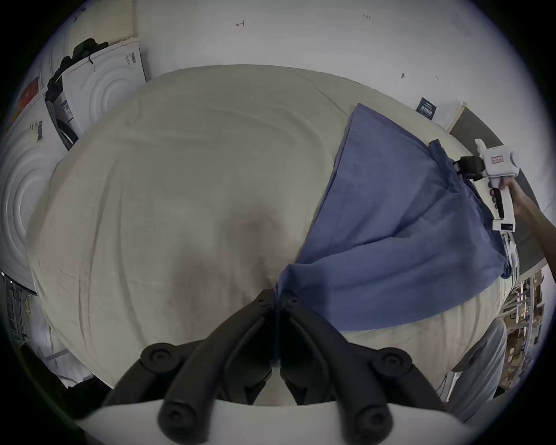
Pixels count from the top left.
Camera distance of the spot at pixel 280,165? Around 17.3 cm.
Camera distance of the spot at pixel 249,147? Around 18.2 cm.
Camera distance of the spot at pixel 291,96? Around 28.5 cm.
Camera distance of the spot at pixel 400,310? Around 15.7 cm.
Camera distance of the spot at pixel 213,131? Around 19.6 cm.
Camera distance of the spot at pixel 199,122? Around 20.7 cm.
